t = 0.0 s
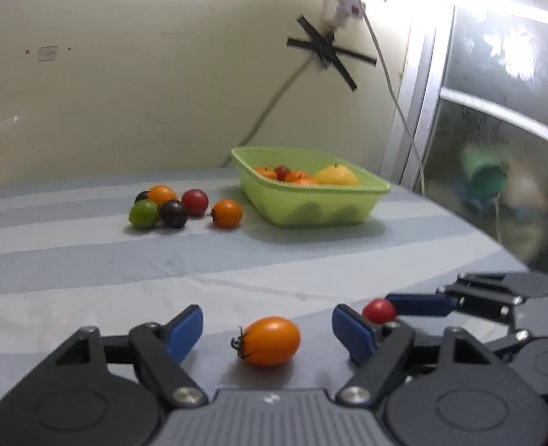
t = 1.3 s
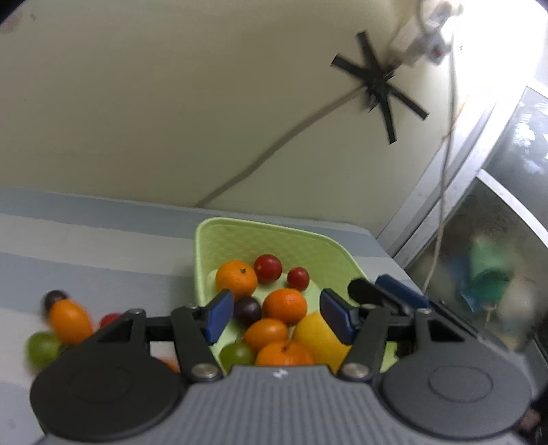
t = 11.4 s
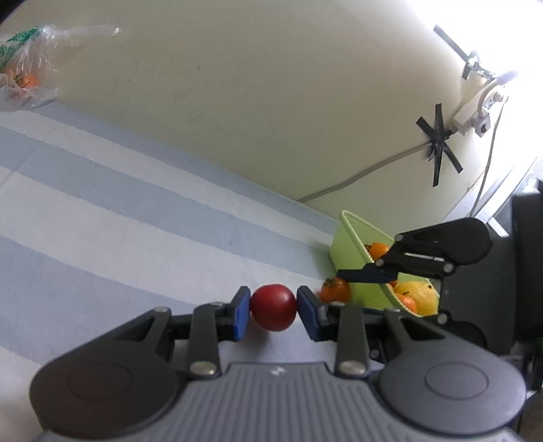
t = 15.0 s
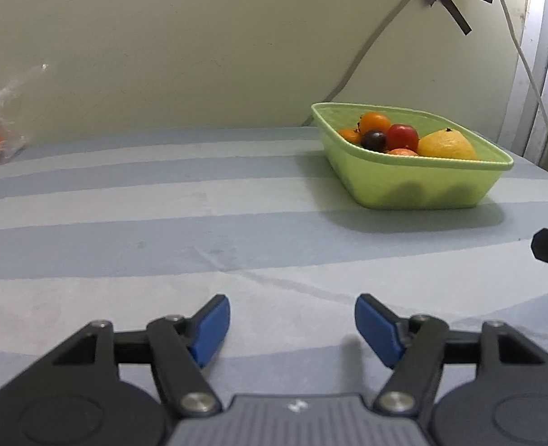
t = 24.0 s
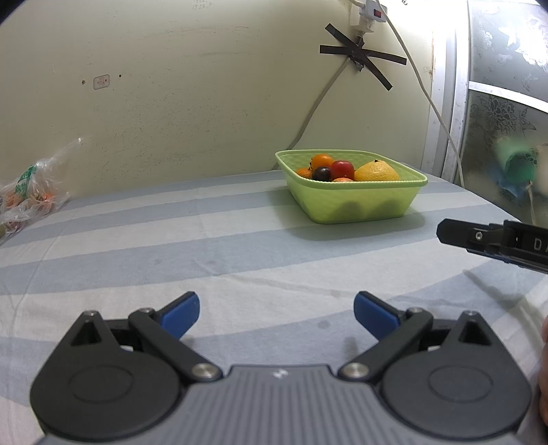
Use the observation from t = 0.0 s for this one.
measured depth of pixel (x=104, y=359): 2.6 inches
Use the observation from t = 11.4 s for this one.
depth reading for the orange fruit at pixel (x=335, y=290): 8.0 inches
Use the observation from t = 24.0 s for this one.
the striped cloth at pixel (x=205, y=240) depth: 10.0 inches
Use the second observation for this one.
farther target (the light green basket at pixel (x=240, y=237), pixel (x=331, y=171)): pixel (x=331, y=171)
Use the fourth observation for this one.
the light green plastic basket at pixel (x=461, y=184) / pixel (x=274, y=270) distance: 6.8 inches
